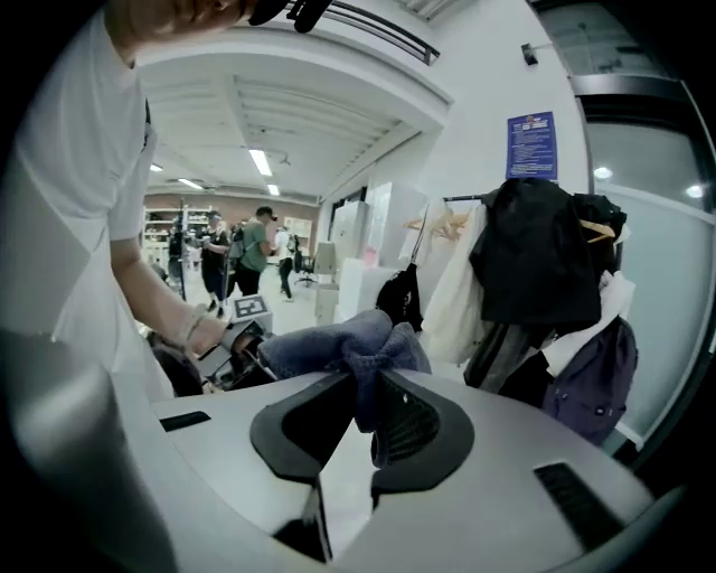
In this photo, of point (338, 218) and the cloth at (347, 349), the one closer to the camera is the cloth at (347, 349).
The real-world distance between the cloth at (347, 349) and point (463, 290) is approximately 25.5 inches.
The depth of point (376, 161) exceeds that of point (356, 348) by 79.1 inches.
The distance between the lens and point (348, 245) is 64.5 inches.
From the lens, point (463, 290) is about 24.0 inches away.
